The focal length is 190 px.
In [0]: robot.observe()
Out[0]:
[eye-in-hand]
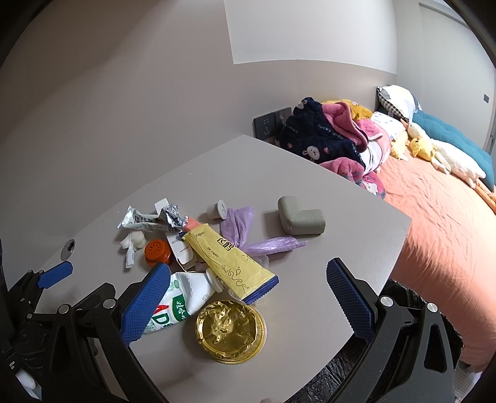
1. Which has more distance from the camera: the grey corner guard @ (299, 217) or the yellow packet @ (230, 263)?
The grey corner guard
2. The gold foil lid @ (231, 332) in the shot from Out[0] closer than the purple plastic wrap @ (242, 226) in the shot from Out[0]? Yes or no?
Yes
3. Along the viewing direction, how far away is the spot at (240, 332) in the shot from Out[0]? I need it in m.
0.162 meters
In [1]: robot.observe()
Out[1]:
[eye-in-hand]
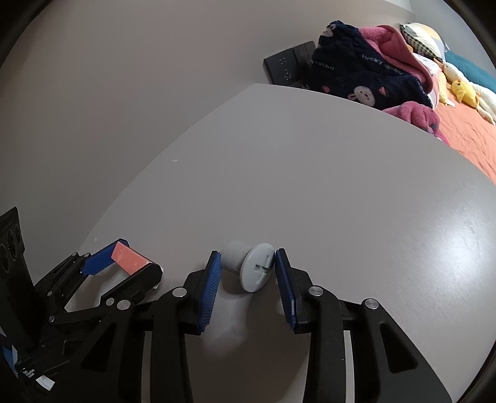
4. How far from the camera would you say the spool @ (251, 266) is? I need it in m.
0.108 meters
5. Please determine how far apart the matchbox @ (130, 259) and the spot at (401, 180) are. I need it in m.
0.237 meters
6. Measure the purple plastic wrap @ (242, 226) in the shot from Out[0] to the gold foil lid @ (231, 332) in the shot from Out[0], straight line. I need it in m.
0.157 meters
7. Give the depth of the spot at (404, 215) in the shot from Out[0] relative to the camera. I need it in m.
0.266 meters
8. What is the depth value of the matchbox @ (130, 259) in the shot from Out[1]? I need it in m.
0.134 meters
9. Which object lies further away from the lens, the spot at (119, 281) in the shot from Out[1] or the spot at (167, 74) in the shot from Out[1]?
The spot at (167, 74) in the shot from Out[1]
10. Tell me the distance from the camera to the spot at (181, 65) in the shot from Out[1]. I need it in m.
0.222 meters
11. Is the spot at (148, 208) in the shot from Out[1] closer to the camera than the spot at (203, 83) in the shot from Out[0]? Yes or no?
Yes
